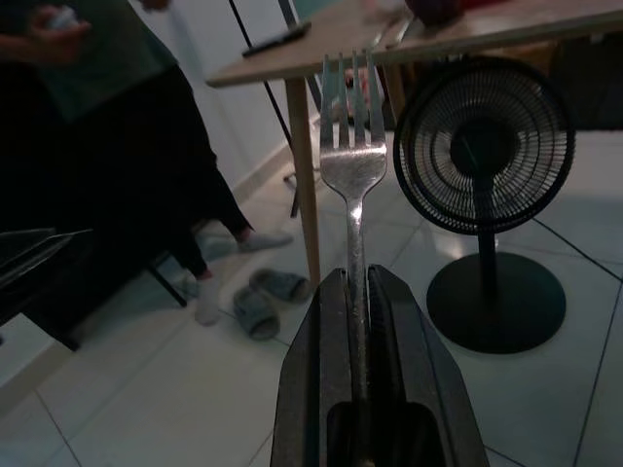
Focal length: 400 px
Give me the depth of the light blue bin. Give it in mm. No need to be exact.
I don't see any light blue bin in this image.
Where in the image do you see the fork, and how far from the camera (in mm)?
(351, 165), 126 mm
